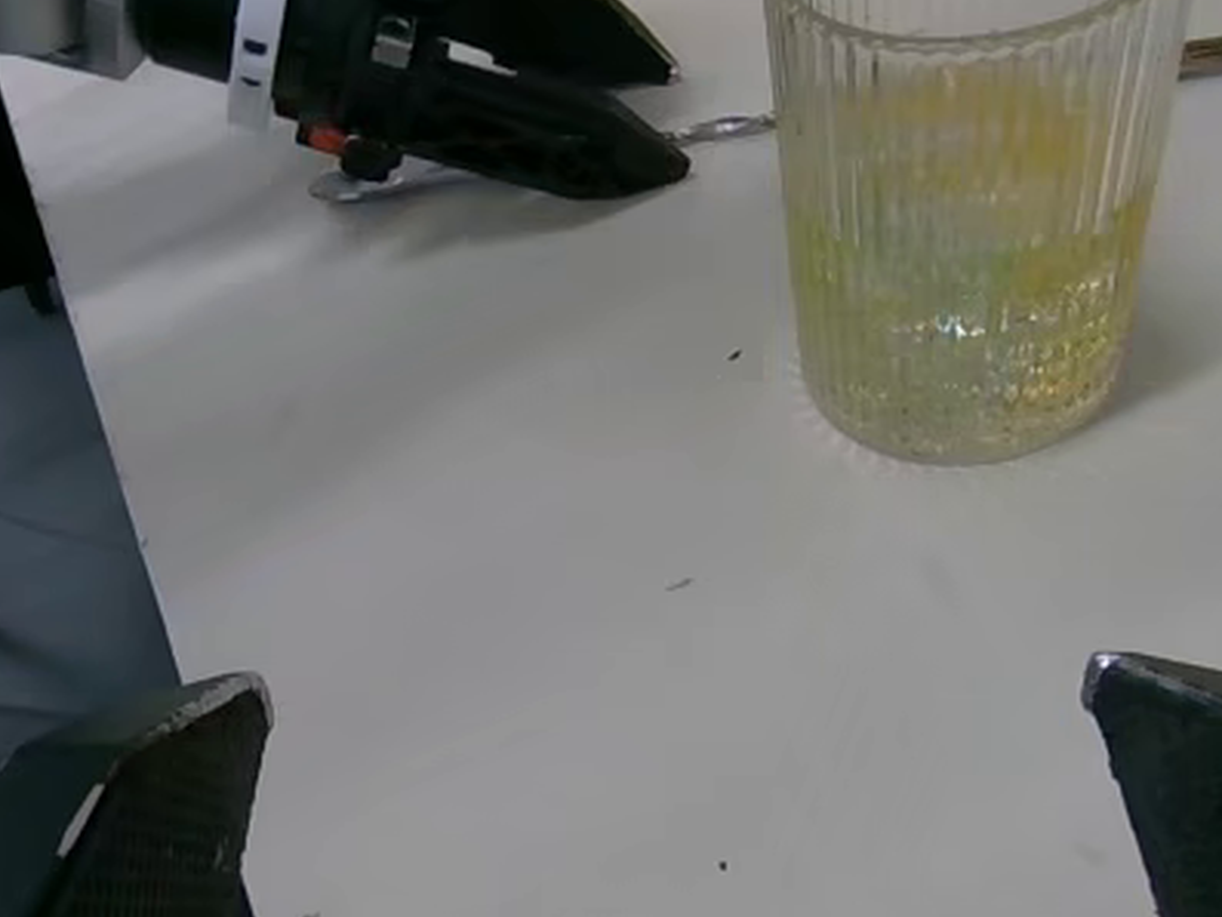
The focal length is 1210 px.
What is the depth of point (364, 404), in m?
0.288
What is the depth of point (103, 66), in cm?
30.4
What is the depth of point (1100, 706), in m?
0.105
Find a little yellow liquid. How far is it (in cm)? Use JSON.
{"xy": [968, 260], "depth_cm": 20.8}
